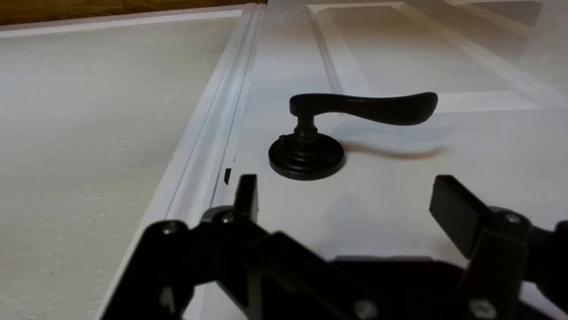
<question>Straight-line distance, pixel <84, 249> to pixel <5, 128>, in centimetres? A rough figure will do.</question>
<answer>Around 32 cm.</answer>
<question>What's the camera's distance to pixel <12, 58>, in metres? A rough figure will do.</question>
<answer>Around 0.76 m.</answer>
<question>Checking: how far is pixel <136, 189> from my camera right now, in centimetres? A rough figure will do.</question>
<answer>Around 33 cm.</answer>
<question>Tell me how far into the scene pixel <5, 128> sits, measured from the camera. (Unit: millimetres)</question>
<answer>Around 460 mm.</answer>
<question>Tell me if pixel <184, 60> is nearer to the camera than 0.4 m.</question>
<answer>No.</answer>
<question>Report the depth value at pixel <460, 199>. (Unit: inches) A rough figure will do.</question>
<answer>Around 5 in.</answer>
